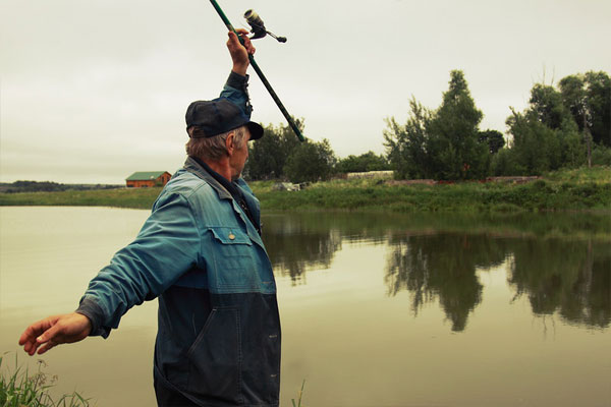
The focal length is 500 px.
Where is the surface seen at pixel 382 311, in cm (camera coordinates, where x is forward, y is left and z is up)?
(706, -109, -154)

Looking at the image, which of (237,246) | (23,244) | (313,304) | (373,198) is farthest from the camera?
(373,198)

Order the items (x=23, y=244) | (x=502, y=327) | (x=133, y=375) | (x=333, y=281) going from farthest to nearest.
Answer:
1. (x=23, y=244)
2. (x=333, y=281)
3. (x=502, y=327)
4. (x=133, y=375)

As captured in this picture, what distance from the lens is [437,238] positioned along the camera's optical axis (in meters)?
14.8

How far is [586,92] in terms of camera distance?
154 ft

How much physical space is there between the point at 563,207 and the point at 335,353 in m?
21.2

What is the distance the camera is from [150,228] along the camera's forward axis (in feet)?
6.36

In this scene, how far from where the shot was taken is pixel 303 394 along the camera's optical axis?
4613mm

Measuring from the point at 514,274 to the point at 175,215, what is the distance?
8681mm

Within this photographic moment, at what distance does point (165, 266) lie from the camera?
6.24 ft

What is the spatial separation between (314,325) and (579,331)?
321 cm

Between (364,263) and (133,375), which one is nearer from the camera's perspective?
(133,375)

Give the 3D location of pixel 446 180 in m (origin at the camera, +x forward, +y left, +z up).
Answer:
(31.03, -8.80, 1.43)

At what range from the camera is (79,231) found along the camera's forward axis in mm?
20578

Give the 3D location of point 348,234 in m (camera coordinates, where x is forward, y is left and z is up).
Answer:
(16.83, -1.46, -1.05)

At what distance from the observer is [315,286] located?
29.2 ft

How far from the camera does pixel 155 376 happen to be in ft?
7.11

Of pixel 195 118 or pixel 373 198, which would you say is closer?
pixel 195 118

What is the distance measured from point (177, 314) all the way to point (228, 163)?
0.74 m

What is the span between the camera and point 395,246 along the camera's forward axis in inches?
531

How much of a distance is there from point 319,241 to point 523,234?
6.13m

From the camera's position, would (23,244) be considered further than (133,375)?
Yes

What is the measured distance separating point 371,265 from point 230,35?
8.65 metres
